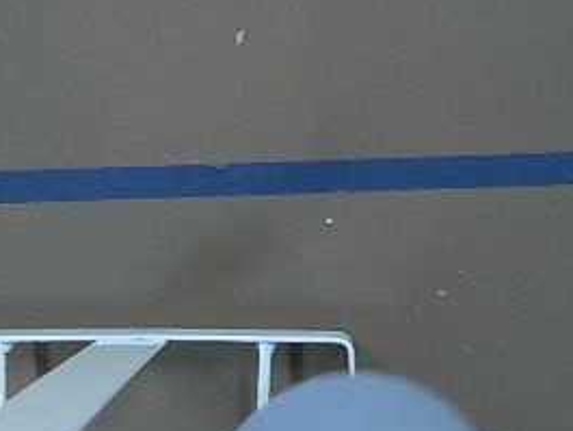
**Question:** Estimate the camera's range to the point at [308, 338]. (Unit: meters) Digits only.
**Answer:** 0.308

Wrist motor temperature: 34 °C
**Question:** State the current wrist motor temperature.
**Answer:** The wrist motor temperature is 34 °C.

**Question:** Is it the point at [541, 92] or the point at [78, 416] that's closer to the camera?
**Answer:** point at [78, 416]

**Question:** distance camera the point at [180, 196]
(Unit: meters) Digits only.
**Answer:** 0.314

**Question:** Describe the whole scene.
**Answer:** A strip of blue tape runs across a plain grey-brown surface with a few small pale specks on it. Along the bottom is part of a white wire frame, with a rounded, blurry pale blue-grey shape in front of it.

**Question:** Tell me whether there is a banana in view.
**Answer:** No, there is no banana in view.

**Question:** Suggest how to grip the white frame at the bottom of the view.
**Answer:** Pinch its thin top bar gently.

